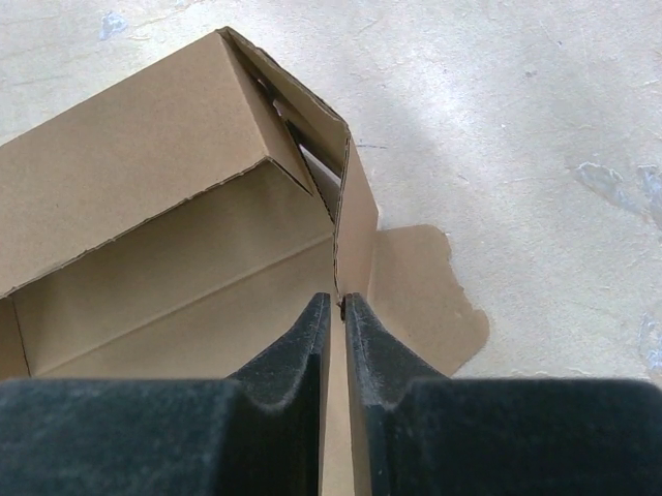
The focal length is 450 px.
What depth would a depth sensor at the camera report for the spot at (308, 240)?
22.0 cm from the camera.
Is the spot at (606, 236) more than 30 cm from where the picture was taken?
no
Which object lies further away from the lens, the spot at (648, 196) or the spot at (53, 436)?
The spot at (648, 196) is deeper.
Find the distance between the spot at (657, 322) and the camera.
That's 19.3 cm.
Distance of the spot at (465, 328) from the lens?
20.5 cm from the camera.
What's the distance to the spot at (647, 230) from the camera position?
20.0 cm or so.
